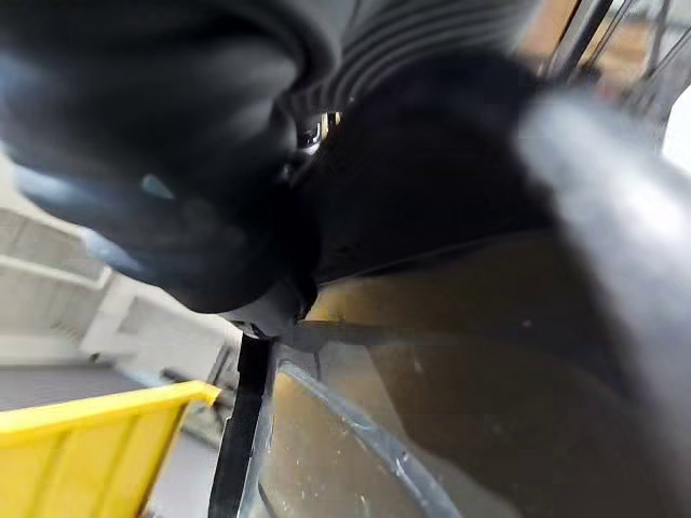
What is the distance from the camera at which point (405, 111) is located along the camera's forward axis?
2.32 inches

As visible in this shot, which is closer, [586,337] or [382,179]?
[586,337]

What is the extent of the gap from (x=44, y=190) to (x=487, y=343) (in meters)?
0.095

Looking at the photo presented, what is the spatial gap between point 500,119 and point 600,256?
0.086 feet

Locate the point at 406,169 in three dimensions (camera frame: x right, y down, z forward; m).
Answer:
(0.014, -0.021, 0.068)

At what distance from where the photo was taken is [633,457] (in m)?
0.052

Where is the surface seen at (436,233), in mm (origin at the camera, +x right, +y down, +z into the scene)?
(20, -8, 67)

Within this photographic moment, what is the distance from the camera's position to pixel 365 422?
90 mm

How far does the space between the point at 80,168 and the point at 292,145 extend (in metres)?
0.044

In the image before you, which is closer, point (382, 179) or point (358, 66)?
point (358, 66)

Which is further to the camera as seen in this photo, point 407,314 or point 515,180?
point 407,314

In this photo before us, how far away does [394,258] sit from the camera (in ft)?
0.243

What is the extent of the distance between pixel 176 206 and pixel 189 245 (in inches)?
0.73

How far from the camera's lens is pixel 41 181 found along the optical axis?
6.7 cm

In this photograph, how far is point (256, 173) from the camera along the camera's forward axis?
0.076 meters

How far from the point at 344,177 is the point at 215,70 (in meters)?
0.040

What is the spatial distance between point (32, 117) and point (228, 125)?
0.094 feet

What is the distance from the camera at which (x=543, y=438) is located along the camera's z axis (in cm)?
6.0

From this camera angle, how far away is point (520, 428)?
61mm

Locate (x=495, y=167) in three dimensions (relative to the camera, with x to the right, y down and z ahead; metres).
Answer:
(0.027, -0.018, 0.056)

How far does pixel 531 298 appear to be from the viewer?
5.5 cm
